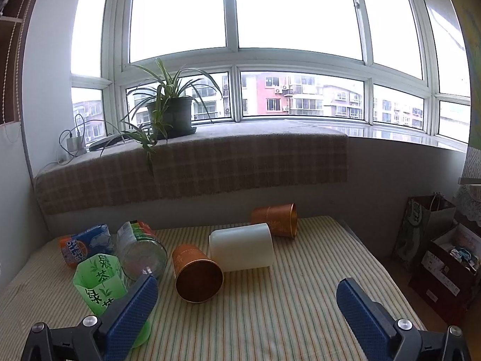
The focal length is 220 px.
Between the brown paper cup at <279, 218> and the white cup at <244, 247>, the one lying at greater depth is the brown paper cup.
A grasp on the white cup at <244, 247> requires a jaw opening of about 0.069 m.
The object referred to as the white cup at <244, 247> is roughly 0.097 m long.
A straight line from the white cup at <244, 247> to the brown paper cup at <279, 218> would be 0.114 m long.
